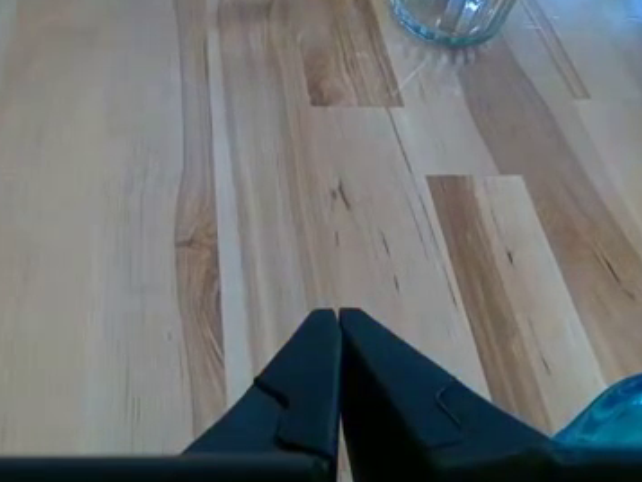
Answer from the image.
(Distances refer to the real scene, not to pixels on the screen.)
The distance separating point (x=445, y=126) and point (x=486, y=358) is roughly 11.1cm.
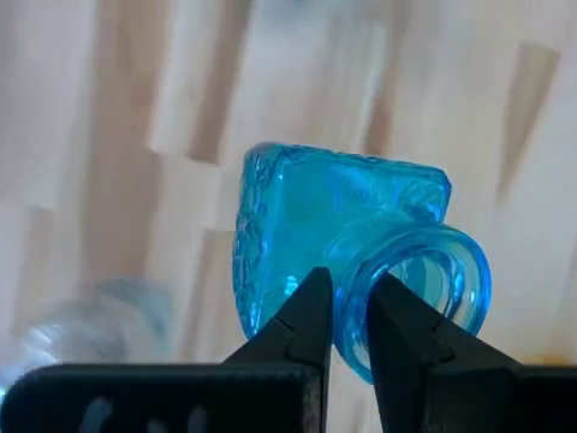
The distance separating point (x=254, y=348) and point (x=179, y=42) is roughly 22.9cm.
